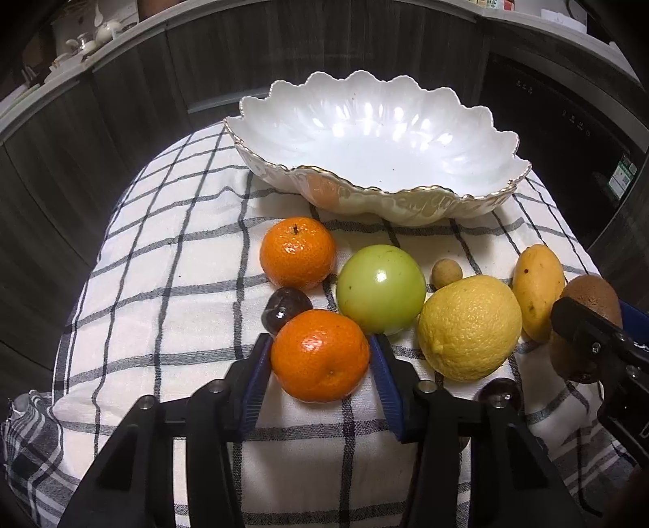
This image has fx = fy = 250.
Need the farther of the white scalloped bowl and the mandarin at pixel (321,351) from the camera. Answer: the white scalloped bowl
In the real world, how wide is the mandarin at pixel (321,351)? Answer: 43 mm
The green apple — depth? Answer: 116 mm
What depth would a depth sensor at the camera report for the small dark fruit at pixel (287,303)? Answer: 135 mm
